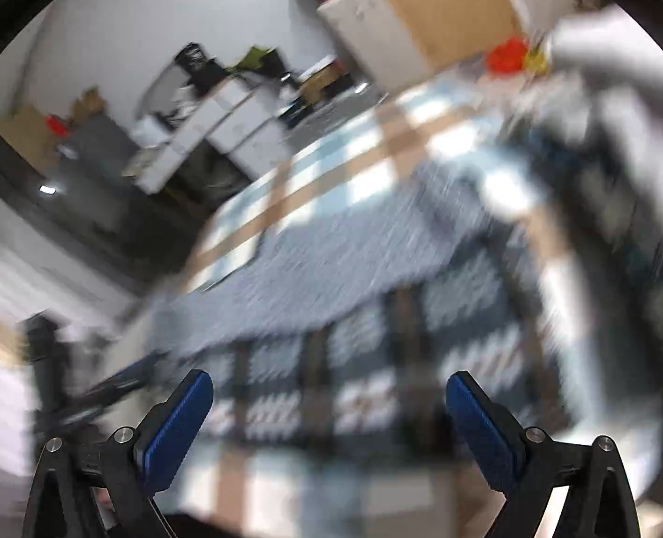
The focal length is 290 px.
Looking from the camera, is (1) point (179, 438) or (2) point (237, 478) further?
(2) point (237, 478)

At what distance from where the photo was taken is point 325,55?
141.3 cm

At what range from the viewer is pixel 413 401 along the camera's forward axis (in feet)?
0.50

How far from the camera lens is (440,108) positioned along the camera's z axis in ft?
1.14

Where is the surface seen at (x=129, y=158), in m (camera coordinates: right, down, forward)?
(-1.409, -0.810, 1.575)

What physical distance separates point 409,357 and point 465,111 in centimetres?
31.8

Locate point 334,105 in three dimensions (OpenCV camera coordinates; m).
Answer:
(0.011, -0.676, 1.062)

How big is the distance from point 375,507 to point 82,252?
298.4 centimetres

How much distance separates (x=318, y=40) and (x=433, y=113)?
1.53 meters

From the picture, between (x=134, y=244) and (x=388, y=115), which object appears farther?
(x=134, y=244)

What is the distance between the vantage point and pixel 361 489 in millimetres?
135

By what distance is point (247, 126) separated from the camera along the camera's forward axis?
1333 mm

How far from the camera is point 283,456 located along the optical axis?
0.590 feet

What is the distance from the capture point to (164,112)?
1.50 m

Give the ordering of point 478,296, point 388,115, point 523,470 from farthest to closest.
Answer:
1. point 388,115
2. point 478,296
3. point 523,470

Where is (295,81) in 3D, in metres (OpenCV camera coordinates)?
(-0.193, -1.017, 1.324)

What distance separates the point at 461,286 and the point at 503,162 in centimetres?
14.4

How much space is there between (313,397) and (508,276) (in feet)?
0.52

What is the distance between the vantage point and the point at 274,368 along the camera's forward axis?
240 millimetres

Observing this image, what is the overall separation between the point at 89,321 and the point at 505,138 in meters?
3.54

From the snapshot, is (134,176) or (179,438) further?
(134,176)

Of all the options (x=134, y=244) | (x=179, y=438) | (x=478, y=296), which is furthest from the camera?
(x=134, y=244)

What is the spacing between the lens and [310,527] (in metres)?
0.13
